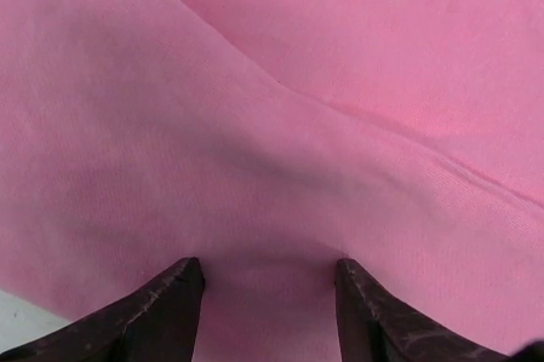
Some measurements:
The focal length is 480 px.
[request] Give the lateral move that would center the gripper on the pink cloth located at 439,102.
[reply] 0.052 meters right
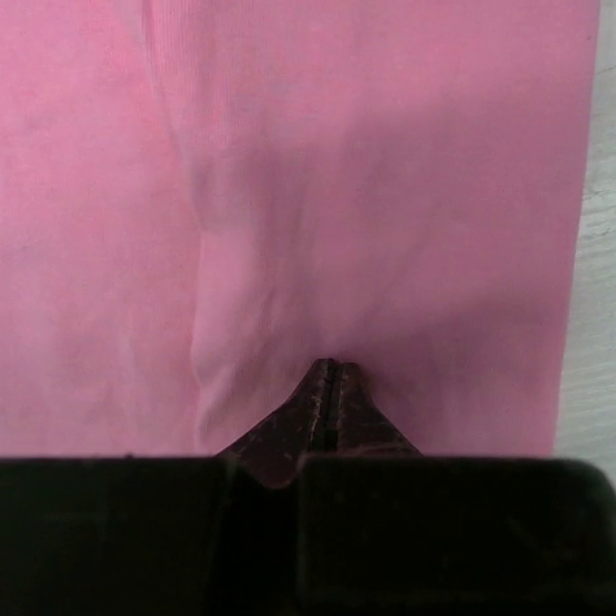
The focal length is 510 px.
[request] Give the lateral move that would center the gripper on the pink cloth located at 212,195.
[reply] 0.033 meters left
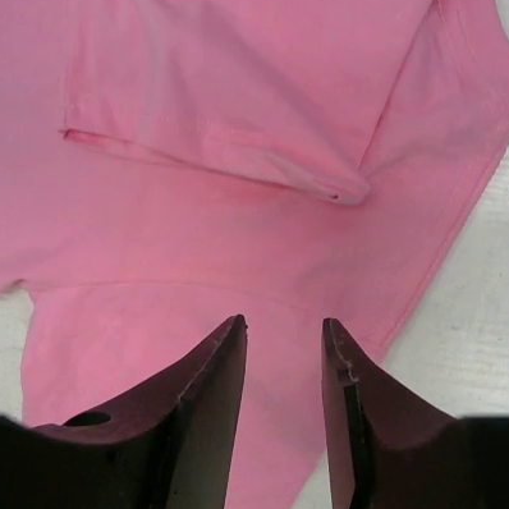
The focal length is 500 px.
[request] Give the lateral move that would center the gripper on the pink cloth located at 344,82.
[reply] 0.025 meters right
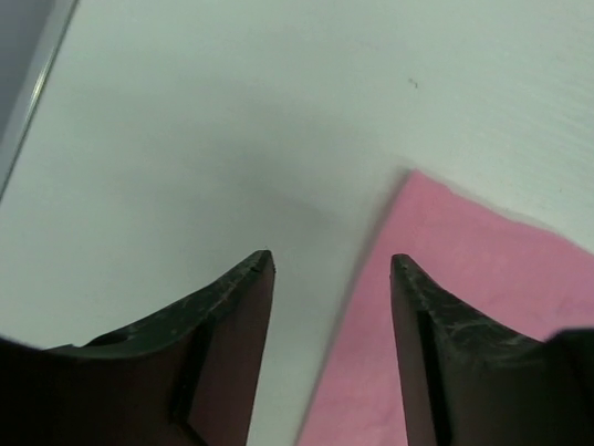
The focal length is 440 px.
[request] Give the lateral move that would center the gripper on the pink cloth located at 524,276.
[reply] 0.093 meters right
